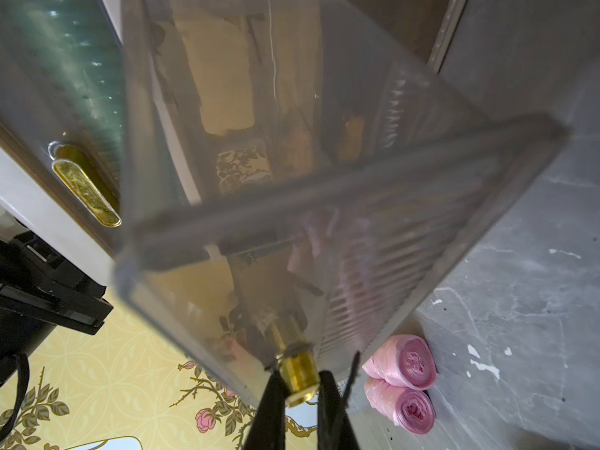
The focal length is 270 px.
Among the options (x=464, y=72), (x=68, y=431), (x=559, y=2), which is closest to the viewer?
(x=559, y=2)

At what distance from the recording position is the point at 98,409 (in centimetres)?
63.4

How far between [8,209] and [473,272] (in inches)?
10.56

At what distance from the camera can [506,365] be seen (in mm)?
164

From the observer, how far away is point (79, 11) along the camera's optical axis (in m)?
0.097

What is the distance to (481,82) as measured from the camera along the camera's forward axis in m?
0.143

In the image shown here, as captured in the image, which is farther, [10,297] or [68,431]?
[68,431]

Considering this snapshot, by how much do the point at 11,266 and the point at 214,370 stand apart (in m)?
0.199

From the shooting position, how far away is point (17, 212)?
146 mm

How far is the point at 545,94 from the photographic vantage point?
0.117 metres

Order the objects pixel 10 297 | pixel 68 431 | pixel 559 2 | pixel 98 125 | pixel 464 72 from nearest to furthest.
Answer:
pixel 559 2, pixel 98 125, pixel 464 72, pixel 10 297, pixel 68 431

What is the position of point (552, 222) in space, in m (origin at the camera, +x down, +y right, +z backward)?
(-0.001, 0.112, -0.124)

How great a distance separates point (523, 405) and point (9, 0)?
0.286 m

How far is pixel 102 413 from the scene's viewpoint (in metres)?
0.632

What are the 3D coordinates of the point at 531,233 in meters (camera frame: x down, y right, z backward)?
(0.004, 0.111, -0.134)

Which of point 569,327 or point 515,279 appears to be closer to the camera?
point 569,327

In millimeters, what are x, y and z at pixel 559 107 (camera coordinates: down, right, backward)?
(-44, 104, -113)

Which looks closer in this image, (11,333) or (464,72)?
(464,72)

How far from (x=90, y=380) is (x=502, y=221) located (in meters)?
0.868

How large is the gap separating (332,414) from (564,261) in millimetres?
123

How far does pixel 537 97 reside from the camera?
0.393ft

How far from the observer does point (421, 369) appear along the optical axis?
0.230 meters

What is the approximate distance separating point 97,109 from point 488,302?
23.0 centimetres
